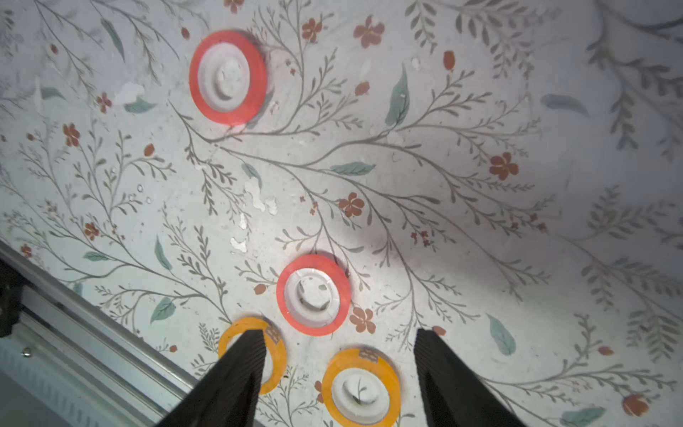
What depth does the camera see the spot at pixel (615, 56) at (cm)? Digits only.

11.8

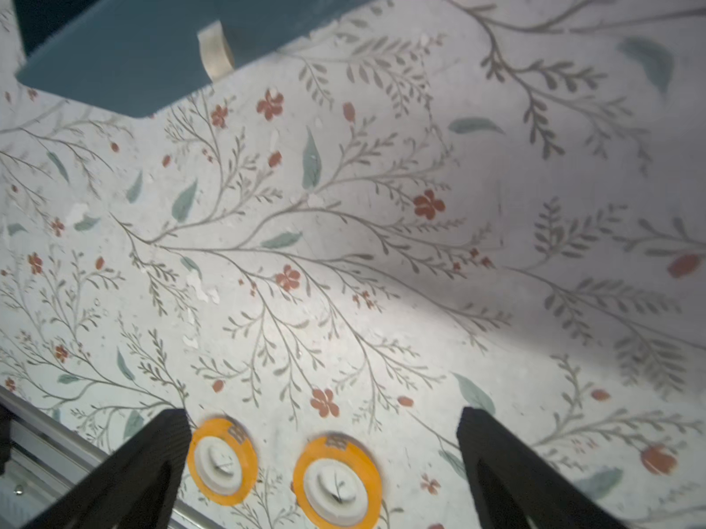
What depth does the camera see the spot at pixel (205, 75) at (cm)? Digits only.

16.7

